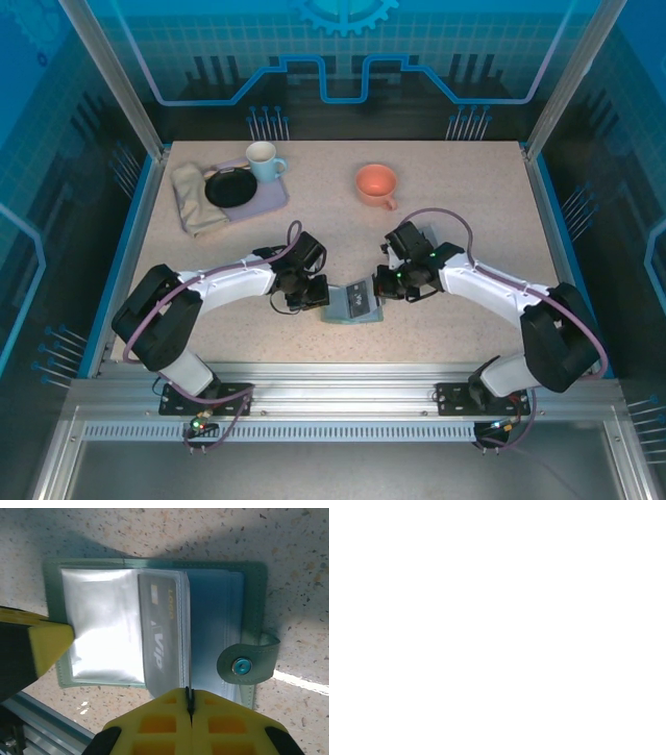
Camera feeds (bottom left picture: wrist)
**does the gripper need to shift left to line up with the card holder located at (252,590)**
no

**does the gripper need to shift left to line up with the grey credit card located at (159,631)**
yes

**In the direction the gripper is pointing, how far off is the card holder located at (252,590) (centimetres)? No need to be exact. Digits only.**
6

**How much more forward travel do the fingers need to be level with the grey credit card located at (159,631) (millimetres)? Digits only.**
59

